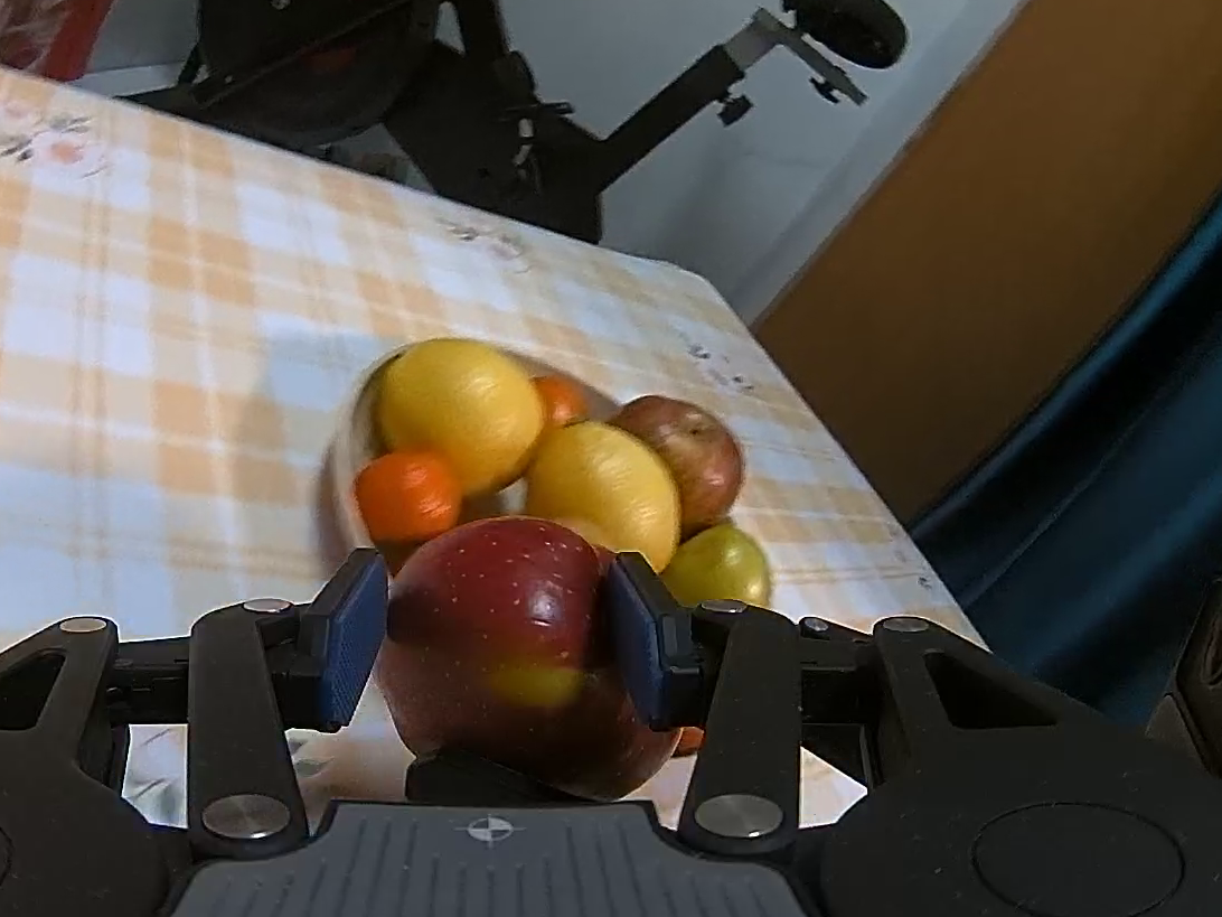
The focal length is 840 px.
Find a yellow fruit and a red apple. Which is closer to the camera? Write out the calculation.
Yellow fruit: pixel (456, 399), depth: about 28.1 cm
Red apple: pixel (692, 440), depth: about 32.6 cm
Depths: 28.1 < 32.6
Closer: yellow fruit
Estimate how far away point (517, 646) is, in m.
0.14
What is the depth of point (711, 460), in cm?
32.5
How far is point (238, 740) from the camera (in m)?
0.07
